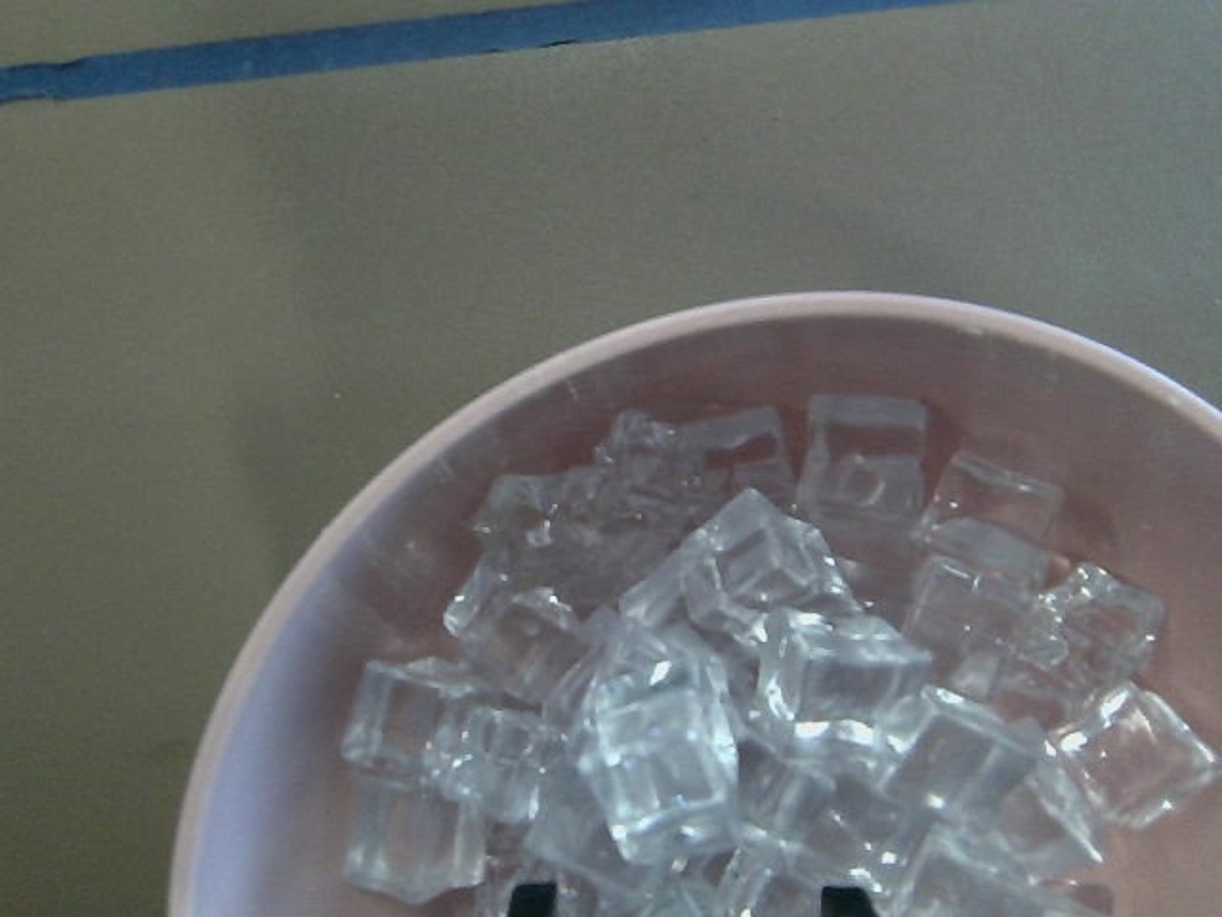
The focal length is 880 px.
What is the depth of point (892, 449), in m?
0.179
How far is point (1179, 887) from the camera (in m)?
0.190
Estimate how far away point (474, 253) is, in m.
0.225
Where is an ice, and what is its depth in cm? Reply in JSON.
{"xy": [1135, 755], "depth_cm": 18.1}
